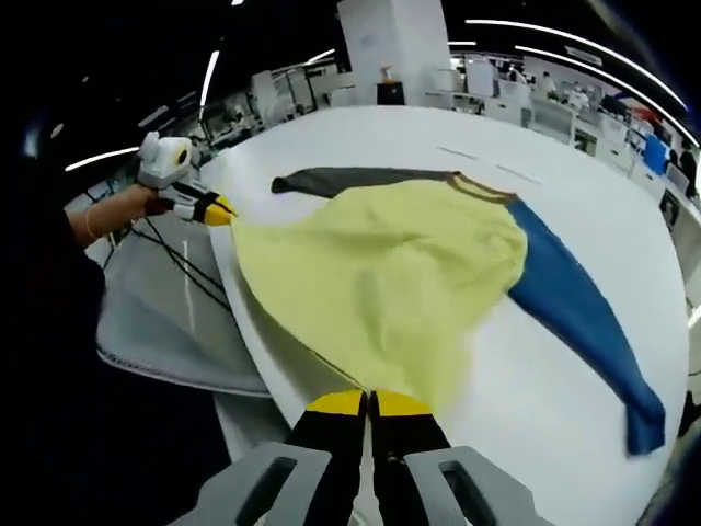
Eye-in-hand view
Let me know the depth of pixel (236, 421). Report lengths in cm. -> 18.7 centimetres.
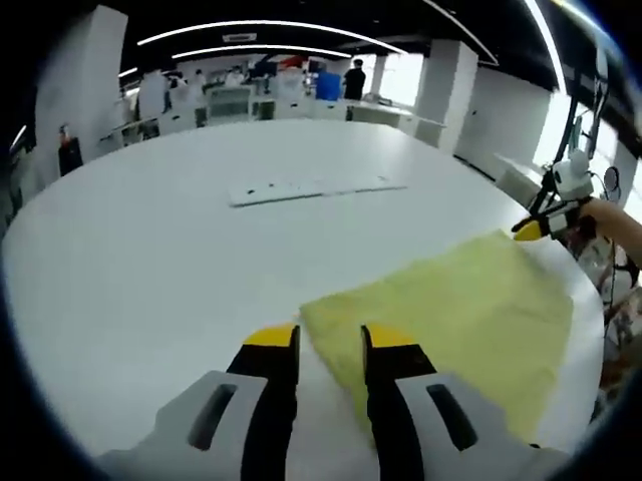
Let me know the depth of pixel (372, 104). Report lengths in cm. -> 271.7 centimetres.
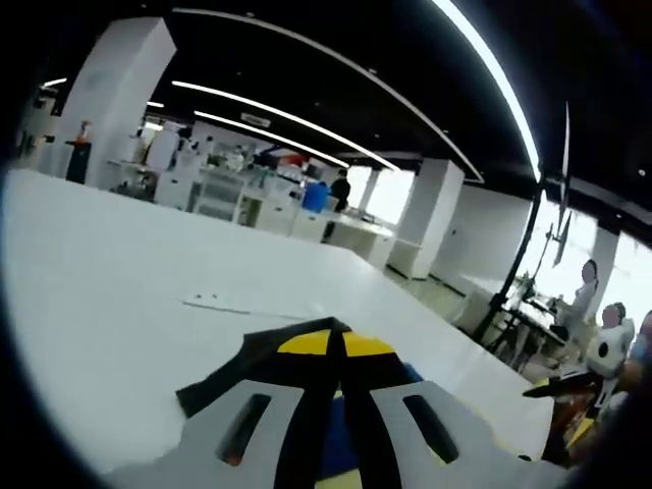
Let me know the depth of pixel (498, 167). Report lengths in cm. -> 320.6 centimetres.
